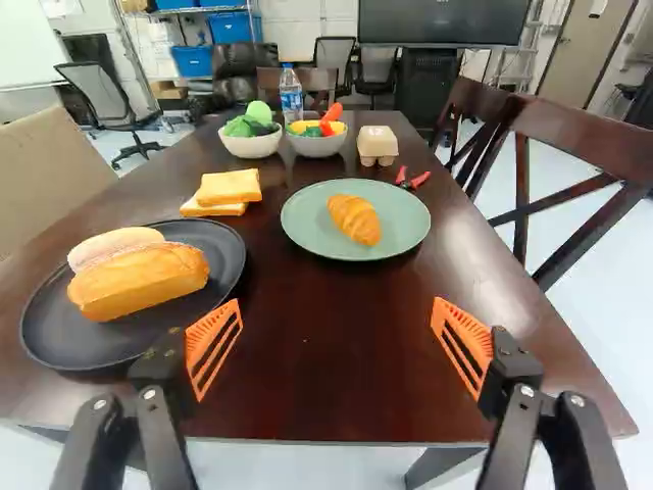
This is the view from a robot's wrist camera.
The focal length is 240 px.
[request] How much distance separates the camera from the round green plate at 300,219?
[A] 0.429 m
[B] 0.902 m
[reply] A
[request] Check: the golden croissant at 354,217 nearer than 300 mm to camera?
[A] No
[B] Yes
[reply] A
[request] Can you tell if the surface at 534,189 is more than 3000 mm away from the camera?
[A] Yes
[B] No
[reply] B
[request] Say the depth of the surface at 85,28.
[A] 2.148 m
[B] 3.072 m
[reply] B
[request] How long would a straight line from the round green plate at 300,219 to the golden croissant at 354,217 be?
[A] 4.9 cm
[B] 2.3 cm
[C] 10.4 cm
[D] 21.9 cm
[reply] C
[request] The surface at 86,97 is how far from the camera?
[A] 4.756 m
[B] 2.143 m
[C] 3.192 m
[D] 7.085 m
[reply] B
